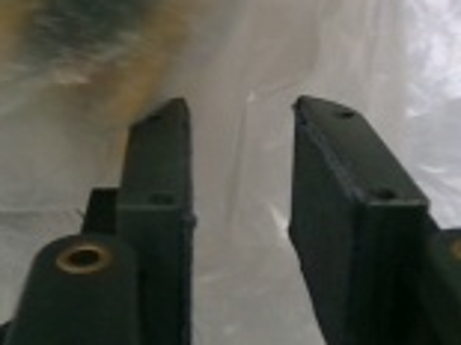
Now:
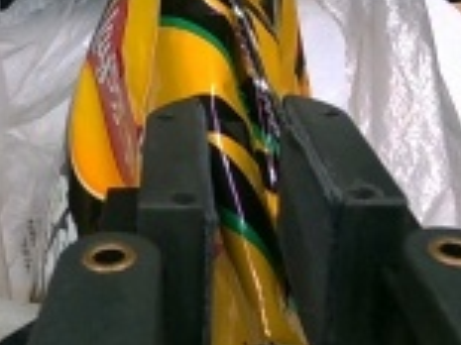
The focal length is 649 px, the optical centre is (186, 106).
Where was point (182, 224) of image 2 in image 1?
on the gripper
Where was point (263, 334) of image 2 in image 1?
moved
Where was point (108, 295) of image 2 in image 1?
on the gripper
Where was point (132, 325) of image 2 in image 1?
on the gripper
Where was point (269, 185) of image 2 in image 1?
moved
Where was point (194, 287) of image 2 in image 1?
on the gripper
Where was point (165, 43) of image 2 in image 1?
out of view
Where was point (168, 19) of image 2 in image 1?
out of view
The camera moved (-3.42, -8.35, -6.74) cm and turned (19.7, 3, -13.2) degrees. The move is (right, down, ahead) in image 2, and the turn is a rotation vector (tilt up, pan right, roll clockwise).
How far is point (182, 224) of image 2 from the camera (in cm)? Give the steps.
Match in image 1: it moves with the camera, so can't triangulate
Depth ≈ 7.7 cm
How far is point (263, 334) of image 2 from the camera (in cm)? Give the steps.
Match in image 1: it moved, so can't triangulate
Depth ≈ 9.7 cm
